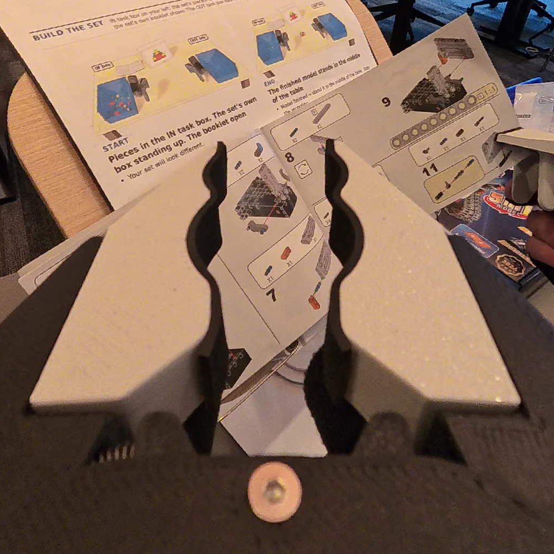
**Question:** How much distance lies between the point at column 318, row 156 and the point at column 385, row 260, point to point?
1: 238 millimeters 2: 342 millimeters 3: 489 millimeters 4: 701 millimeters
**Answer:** 1: 238 millimeters

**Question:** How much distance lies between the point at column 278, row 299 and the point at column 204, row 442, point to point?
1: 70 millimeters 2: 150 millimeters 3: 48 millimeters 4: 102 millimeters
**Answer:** 2: 150 millimeters

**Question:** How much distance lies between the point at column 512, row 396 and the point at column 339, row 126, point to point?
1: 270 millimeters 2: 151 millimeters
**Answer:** 1: 270 millimeters

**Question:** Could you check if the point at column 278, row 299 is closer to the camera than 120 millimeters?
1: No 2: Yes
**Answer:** 1: No

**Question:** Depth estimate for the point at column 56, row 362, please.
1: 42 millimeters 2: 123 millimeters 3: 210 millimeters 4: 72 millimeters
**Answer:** 4: 72 millimeters

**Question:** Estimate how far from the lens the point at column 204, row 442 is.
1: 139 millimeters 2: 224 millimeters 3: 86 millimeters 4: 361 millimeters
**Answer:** 4: 361 millimeters

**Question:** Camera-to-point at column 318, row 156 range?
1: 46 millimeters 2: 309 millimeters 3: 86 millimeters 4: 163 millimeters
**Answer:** 2: 309 millimeters

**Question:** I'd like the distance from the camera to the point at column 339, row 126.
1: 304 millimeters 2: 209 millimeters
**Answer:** 1: 304 millimeters

